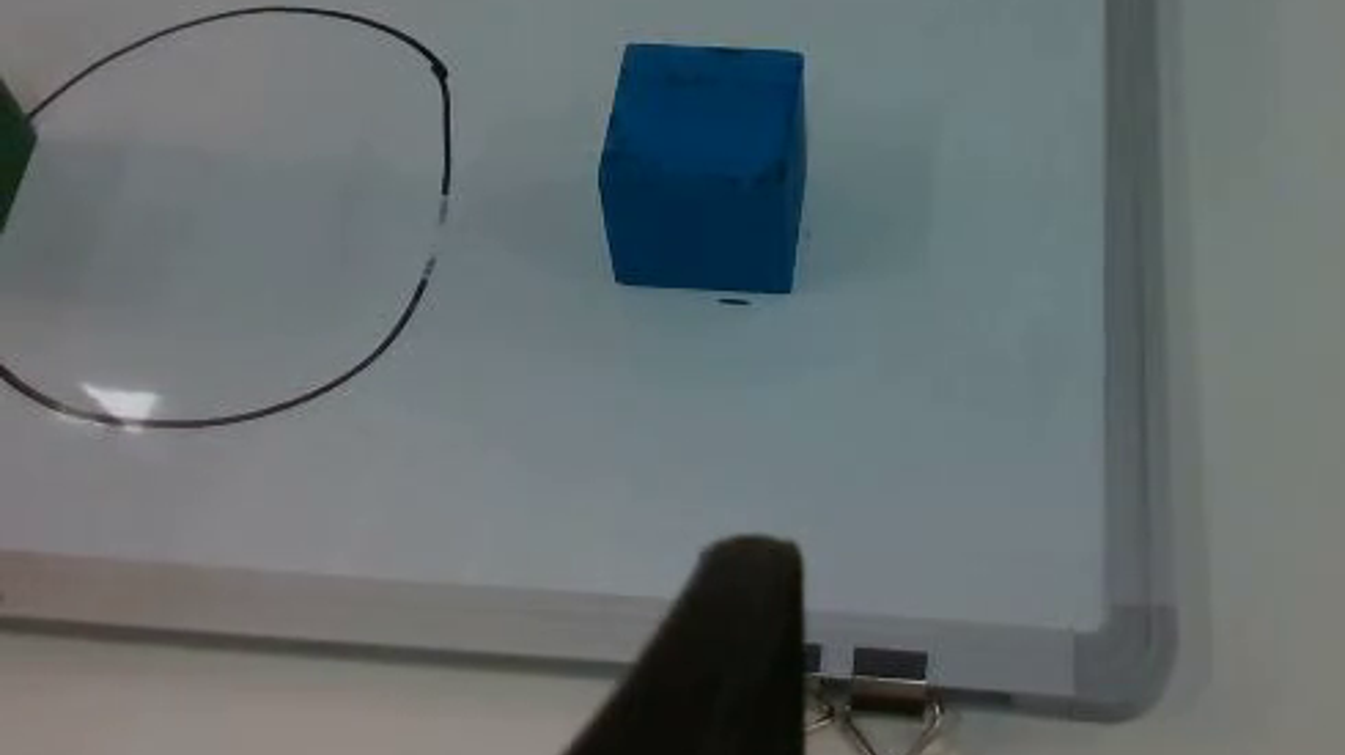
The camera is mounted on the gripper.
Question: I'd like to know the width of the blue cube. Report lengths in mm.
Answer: Approximately 54 millimetres.

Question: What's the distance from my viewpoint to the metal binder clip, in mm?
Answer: Approximately 394 millimetres.

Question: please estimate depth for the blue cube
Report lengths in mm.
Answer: Approximately 431 millimetres.

